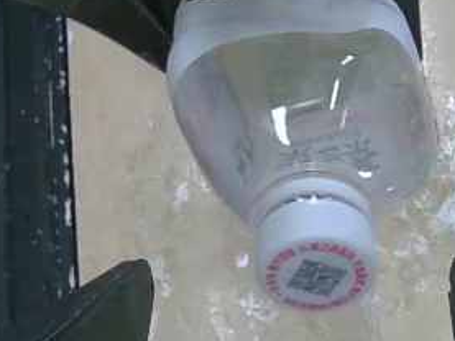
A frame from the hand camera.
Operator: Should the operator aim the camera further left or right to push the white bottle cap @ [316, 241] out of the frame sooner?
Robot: left
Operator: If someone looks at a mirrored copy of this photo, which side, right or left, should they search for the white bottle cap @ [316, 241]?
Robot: left
